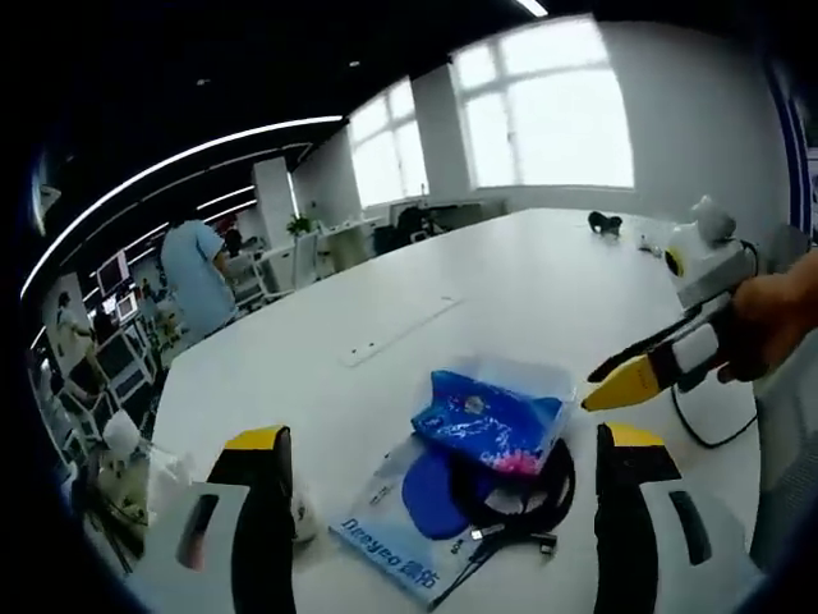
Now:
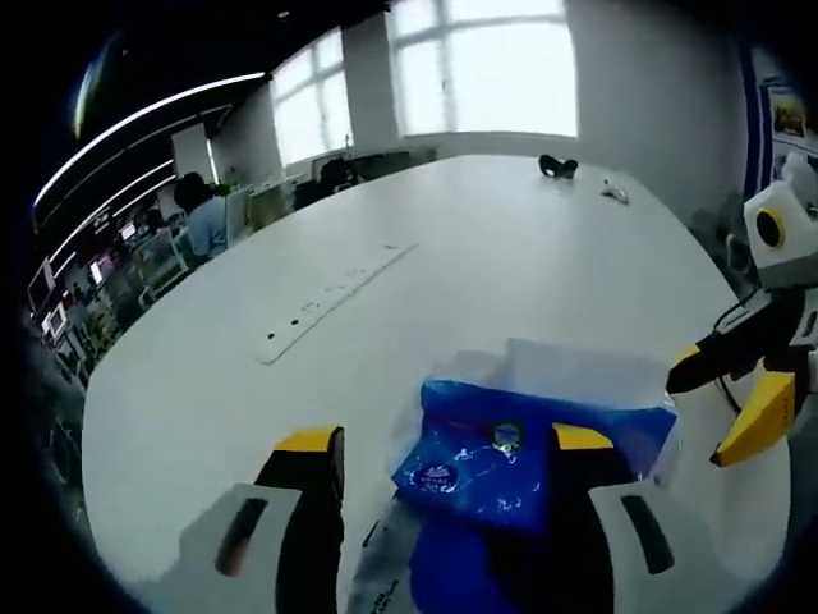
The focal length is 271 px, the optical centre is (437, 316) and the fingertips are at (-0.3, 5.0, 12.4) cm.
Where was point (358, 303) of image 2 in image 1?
[418, 336]
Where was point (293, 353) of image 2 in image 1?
[368, 363]
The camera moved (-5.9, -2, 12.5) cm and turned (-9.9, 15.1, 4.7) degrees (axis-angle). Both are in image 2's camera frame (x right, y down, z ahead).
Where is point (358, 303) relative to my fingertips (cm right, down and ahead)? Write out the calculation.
Match in image 1: (418, 336)
Lens distortion: too large to triangulate
Estimated depth: about 30.4 cm
Right of the camera: about -9.1 cm
Down from the camera: about -1.4 cm
From the fingertips = (right, down, depth) - fingertips = (-9.1, -1.4, 30.4) - (-0.3, 5.0, 12.4) = (-8.8, -6.4, 18.0) cm
Between the fingers? no
